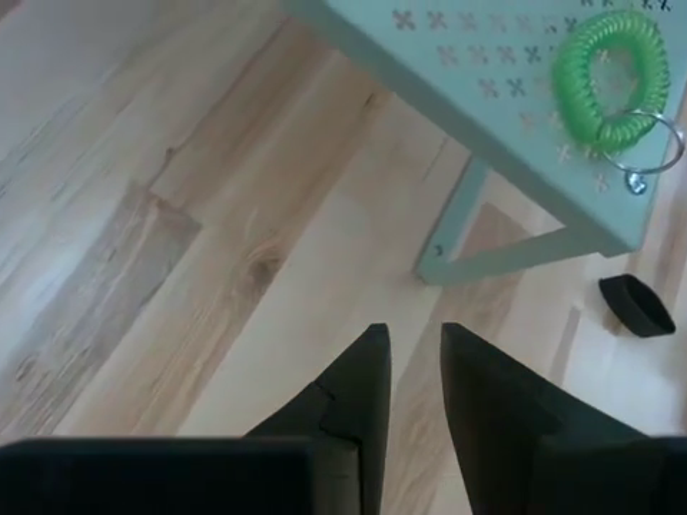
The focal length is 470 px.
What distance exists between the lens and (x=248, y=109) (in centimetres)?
26.2

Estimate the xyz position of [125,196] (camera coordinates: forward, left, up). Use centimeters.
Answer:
(23.3, 10.5, 2.9)

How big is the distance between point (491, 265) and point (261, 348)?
12.0cm

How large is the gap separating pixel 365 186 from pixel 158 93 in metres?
0.121

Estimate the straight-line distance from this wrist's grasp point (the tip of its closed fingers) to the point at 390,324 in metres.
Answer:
0.153

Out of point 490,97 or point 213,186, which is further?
point 213,186

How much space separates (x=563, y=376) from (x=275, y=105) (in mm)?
245

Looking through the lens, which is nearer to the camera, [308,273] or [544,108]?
[544,108]

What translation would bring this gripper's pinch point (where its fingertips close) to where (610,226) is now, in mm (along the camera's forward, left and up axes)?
(36, -69, 30)

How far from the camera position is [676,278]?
13.43 inches

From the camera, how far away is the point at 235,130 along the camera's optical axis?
0.258 metres

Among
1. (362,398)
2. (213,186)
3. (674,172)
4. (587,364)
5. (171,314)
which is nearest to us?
(362,398)

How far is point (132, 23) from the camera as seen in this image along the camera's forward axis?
0.829ft

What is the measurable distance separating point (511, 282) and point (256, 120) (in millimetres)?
184

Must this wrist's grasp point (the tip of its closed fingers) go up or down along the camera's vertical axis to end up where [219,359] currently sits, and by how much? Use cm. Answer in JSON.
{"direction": "down", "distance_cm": 3.0}

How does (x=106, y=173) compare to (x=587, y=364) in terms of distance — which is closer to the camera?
(x=106, y=173)

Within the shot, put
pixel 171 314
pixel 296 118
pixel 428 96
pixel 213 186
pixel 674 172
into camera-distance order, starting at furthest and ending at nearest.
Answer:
1. pixel 674 172
2. pixel 296 118
3. pixel 213 186
4. pixel 171 314
5. pixel 428 96

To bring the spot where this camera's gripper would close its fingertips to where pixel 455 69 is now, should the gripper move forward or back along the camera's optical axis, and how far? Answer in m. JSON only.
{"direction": "forward", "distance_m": 0.028}

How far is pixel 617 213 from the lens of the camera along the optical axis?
0.480 ft

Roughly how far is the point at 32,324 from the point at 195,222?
82 mm

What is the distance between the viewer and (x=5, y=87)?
0.744 feet

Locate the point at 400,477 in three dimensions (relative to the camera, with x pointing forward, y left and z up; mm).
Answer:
(243, -30, -117)

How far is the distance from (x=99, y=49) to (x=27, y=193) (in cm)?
8.3

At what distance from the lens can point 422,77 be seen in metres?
0.133

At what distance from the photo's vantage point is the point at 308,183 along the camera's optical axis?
26.4cm

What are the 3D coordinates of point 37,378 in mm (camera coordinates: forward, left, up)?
(205, 130, -52)

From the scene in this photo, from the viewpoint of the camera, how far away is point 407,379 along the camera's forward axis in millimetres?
256
